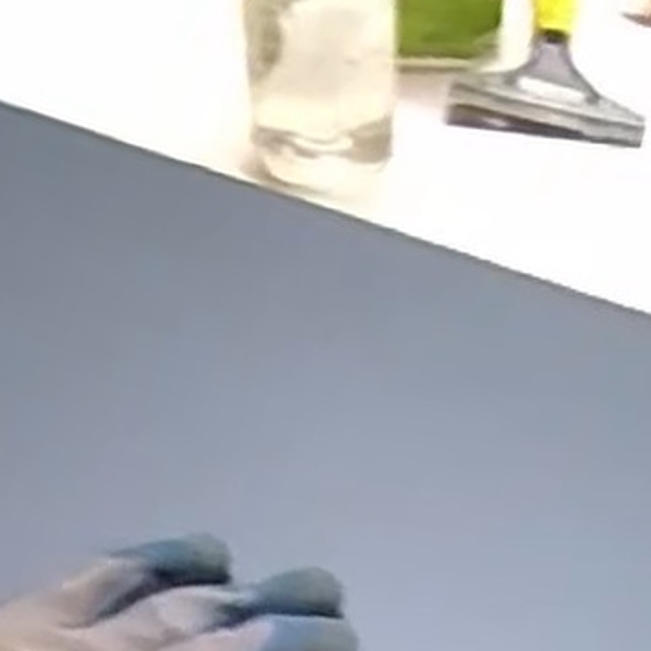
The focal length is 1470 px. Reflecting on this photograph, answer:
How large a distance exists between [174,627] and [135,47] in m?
0.875

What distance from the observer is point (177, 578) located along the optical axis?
446 mm

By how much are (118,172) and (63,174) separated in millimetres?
27

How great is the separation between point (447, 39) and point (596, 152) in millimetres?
111

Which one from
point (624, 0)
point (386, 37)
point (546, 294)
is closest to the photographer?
point (546, 294)

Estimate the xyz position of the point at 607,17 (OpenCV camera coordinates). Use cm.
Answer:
(15.9, -17.5, 84.4)

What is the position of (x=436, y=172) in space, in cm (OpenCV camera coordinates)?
(5.8, -8.0, 77.5)

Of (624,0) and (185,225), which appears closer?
(185,225)

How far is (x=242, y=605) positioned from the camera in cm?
43.4

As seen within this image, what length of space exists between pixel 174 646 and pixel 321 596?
0.159ft

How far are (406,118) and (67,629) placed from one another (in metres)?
0.411

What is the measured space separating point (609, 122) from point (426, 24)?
11.7cm

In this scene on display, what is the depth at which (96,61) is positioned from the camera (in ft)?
4.218

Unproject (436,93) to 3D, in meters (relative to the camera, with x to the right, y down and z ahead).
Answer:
(0.057, -0.121, 0.772)

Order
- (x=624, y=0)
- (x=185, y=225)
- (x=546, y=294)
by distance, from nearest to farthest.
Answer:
(x=546, y=294) → (x=185, y=225) → (x=624, y=0)

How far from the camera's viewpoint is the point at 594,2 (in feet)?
2.758

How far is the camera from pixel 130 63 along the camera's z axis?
1251 mm

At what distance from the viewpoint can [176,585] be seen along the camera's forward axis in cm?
44.5

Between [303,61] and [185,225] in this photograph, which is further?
[303,61]

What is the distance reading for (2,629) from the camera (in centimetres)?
41.6

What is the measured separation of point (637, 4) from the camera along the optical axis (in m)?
0.837

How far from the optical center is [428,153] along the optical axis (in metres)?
0.772
